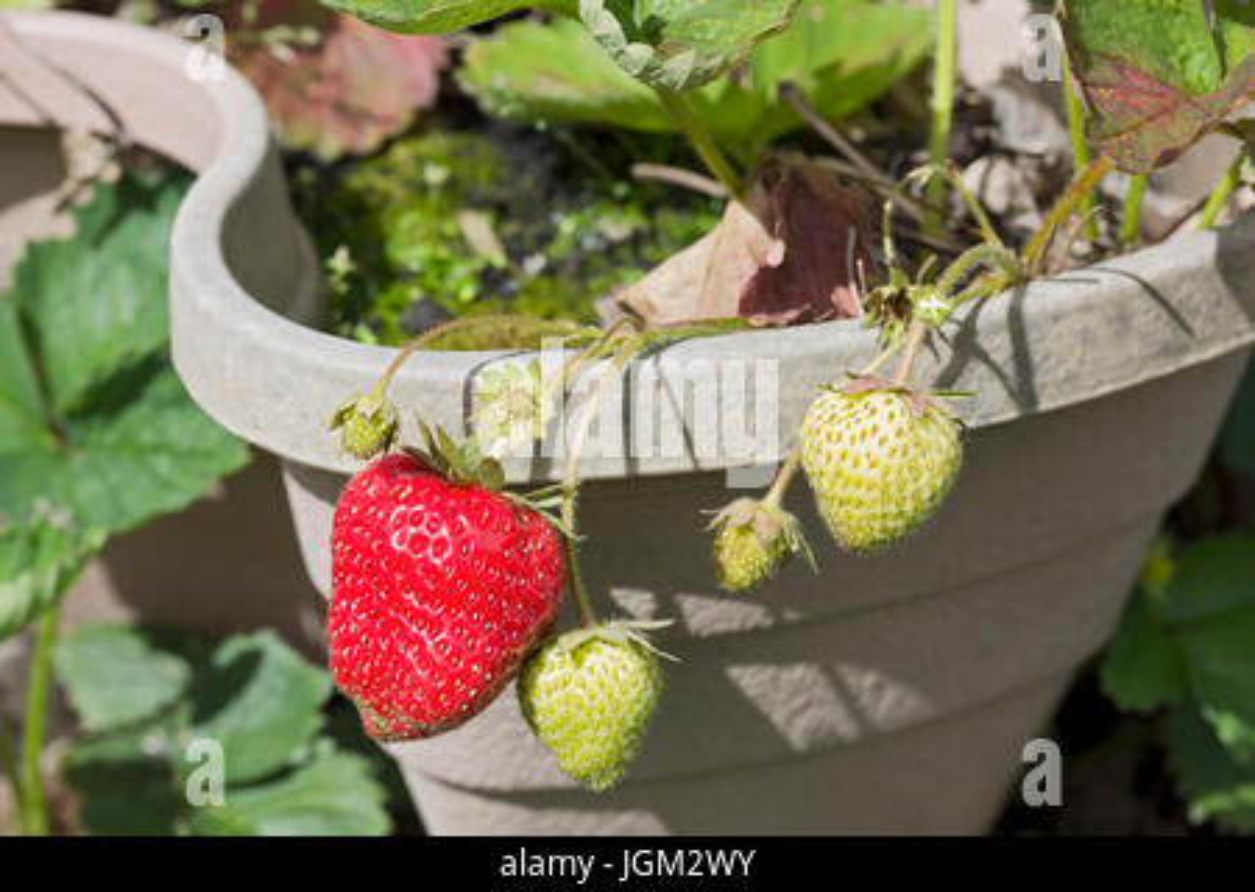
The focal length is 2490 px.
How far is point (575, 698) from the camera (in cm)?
36.6
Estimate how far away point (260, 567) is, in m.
0.57
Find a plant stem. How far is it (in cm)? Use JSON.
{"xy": [575, 478], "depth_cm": 38.1}
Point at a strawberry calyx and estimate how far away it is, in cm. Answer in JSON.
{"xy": [478, 472], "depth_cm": 37.1}
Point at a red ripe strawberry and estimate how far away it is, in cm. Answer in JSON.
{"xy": [436, 595], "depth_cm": 36.6}
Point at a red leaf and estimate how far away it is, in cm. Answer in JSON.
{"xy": [768, 255], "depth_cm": 42.2}
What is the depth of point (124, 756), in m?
0.55
